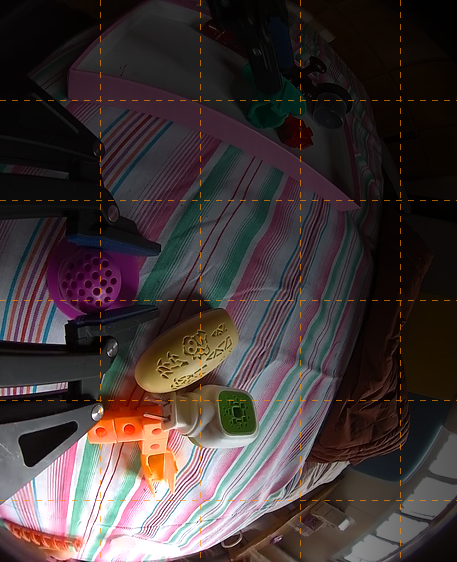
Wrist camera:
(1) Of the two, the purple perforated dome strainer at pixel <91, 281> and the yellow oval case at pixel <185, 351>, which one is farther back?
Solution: The yellow oval case.
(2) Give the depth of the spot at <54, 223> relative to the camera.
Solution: Approx. 3.8 inches.
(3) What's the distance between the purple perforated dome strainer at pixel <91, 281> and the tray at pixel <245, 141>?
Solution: Approx. 5.3 inches.
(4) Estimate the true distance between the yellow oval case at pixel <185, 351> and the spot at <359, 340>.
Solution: Approx. 11.8 inches.
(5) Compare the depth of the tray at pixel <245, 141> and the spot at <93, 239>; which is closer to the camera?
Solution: The spot at <93, 239>.
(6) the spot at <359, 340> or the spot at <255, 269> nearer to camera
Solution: The spot at <255, 269>.
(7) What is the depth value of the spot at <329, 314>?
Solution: Approx. 9.0 inches.
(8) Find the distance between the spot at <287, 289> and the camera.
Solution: Approx. 7.3 inches.
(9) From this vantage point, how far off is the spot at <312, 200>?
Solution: Approx. 7.6 inches.
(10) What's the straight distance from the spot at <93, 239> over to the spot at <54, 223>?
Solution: Approx. 2.0 inches.
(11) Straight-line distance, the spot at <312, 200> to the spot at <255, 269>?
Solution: Approx. 4.1 inches.
